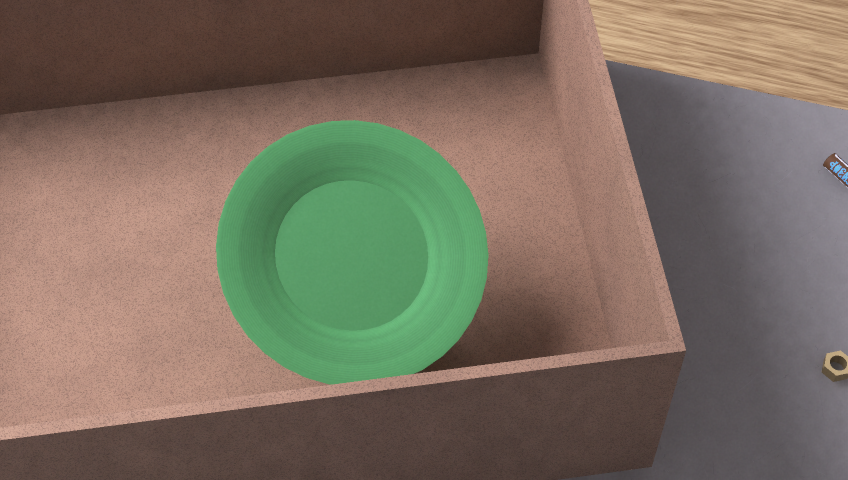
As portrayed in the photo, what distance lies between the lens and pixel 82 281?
3.752 feet

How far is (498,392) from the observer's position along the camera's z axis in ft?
3.04

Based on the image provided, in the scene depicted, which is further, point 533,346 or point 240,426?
point 533,346

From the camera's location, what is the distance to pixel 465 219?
1054mm

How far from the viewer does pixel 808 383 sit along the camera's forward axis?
1.10 meters

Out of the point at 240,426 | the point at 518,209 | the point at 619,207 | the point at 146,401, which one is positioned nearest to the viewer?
the point at 240,426

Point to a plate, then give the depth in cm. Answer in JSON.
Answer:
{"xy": [352, 252], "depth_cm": 104.4}

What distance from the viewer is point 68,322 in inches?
44.22

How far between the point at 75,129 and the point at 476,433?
0.47 m

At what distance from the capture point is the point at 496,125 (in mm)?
1227

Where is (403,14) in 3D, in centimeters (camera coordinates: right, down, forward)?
(-1.7, -18.4, 120.5)

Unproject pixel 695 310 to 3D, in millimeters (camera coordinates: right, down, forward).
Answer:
(208, 54, 1131)

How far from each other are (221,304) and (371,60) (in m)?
0.26

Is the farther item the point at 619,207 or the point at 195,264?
the point at 195,264

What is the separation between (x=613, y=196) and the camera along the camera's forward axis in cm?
103.6

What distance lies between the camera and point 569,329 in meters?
1.12

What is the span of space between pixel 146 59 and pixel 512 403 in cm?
46.0

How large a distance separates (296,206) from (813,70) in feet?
4.67
